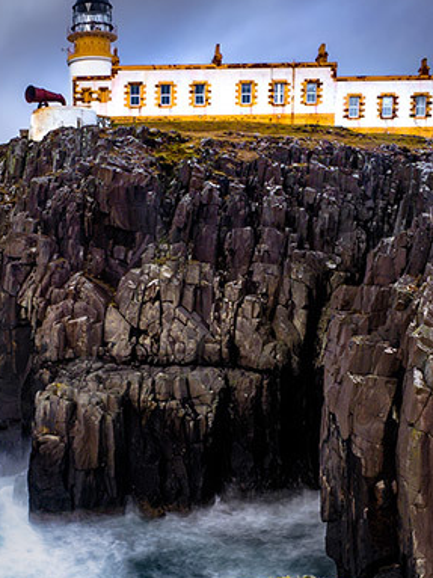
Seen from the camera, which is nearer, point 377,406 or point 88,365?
point 377,406

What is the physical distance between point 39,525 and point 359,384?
16.5 m

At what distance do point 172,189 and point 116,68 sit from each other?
75.4 ft

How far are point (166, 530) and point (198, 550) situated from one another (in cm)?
231

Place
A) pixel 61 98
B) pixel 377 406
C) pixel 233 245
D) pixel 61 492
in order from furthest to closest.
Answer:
pixel 61 98 → pixel 233 245 → pixel 61 492 → pixel 377 406

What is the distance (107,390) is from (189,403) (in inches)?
158

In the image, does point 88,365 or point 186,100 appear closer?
point 88,365

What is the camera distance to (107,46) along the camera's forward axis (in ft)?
188

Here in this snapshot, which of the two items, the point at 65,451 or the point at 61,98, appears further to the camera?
the point at 61,98

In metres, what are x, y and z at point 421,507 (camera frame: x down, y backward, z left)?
(6.45, -19.26, -6.00)

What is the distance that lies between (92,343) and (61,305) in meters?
2.85

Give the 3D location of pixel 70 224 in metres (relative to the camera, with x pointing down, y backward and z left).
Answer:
(-3.56, -36.35, 8.17)

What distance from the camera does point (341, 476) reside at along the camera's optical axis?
23379 mm

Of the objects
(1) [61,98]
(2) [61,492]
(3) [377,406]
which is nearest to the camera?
(3) [377,406]

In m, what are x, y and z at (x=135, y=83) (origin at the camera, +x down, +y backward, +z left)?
(-16.55, -55.75, 6.86)

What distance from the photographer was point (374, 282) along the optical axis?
27293 mm

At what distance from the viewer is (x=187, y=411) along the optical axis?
31012 millimetres

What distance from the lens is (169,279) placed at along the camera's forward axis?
33927 millimetres

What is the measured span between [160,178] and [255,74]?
75.4 ft

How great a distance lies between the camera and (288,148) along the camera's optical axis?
133ft

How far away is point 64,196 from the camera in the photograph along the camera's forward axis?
37148 millimetres

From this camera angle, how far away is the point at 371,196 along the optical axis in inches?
1468

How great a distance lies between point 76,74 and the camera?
184ft
